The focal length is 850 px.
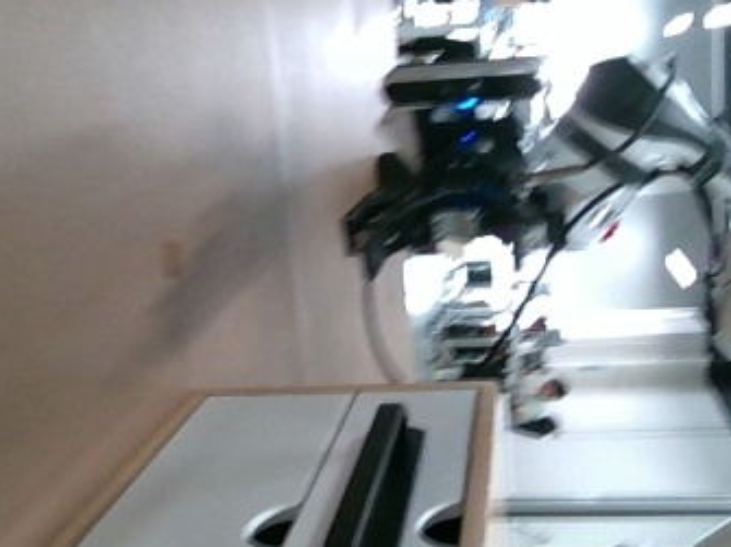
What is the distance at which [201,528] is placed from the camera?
412 mm

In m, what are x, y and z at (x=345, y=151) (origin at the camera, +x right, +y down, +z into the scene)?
(-0.025, -0.163, 1.129)

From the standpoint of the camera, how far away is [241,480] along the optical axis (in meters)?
0.455

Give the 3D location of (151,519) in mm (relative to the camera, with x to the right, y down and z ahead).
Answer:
(-104, 121, 423)

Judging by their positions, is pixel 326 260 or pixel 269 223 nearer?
pixel 269 223

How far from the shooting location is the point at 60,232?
429mm

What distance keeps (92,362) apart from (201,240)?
17.7 cm

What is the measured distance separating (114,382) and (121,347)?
21 millimetres

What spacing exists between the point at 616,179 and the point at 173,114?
355mm

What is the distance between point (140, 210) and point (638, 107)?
40.1cm

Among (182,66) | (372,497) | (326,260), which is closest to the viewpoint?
(372,497)

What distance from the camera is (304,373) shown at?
0.867 meters

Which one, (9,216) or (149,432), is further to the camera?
(149,432)

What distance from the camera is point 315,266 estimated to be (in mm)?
938

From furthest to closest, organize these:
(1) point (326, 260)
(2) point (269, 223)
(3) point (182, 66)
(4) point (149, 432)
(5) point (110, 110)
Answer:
(1) point (326, 260)
(2) point (269, 223)
(3) point (182, 66)
(4) point (149, 432)
(5) point (110, 110)

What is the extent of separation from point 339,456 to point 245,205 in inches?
11.73

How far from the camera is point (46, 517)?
407 mm

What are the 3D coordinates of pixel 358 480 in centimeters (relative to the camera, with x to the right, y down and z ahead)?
(-0.3, 9.4, 38.6)

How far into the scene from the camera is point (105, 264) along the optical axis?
47.5 centimetres

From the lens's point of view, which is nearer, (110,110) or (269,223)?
(110,110)

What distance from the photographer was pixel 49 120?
0.424 meters

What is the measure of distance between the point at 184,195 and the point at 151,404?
0.148 metres

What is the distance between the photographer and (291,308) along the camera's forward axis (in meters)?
0.831
